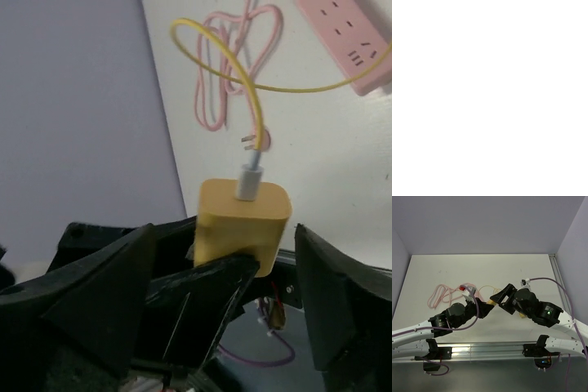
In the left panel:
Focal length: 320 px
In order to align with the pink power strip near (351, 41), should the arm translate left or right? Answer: right
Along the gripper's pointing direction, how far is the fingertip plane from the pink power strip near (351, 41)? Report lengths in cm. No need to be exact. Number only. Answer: 24
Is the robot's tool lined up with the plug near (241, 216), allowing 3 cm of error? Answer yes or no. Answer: Yes.
